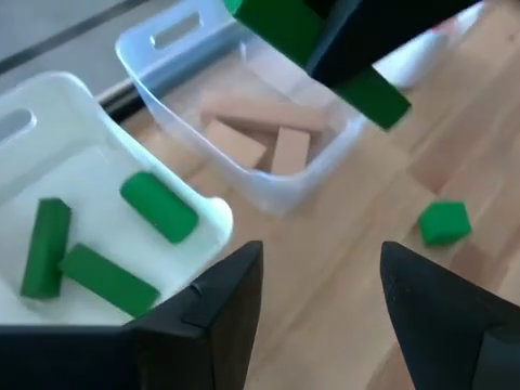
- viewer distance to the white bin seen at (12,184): 0.290 m.
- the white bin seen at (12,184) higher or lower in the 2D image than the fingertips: Higher.
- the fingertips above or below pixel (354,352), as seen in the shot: Above.
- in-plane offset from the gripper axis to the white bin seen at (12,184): Left: 0.248 m, down: 0.033 m.
